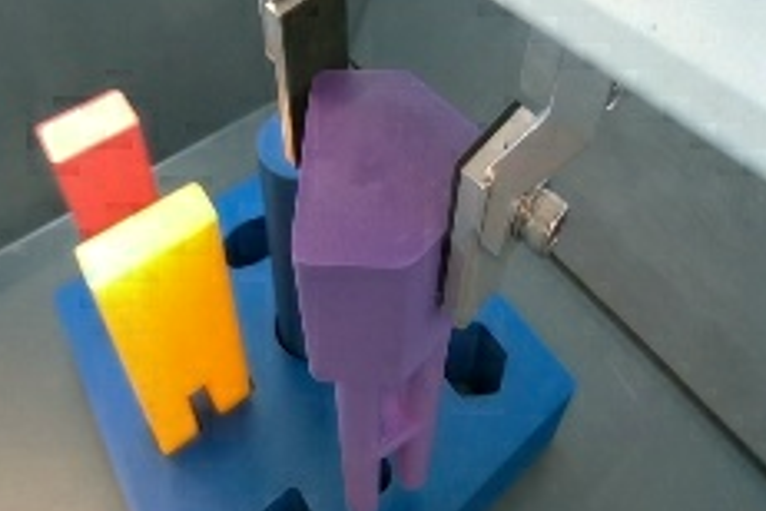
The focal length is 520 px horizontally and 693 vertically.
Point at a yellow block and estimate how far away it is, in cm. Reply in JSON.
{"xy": [160, 287], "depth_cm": 21.3}
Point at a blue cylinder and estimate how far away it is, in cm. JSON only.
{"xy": [280, 177], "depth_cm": 22.8}
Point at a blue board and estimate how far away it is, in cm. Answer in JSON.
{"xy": [260, 482], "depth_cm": 26.5}
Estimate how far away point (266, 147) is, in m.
0.237
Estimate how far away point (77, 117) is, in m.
0.244
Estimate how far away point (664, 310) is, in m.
0.359
